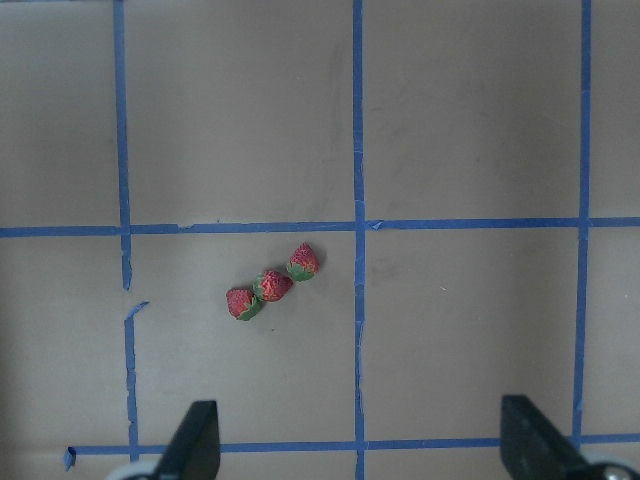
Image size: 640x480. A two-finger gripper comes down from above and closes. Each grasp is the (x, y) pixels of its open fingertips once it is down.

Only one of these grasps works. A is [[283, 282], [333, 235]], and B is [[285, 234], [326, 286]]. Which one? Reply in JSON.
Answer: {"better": "B", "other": "blocked"}

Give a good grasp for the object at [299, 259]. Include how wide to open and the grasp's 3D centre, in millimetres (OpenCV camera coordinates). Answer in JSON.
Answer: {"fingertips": [[279, 258], [327, 268]], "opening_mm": 50, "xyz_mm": [-19, 23, 482]}

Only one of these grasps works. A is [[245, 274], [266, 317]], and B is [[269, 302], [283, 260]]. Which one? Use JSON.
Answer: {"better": "A", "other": "blocked"}

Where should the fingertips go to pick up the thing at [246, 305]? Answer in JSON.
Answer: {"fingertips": [[242, 324], [273, 261]]}

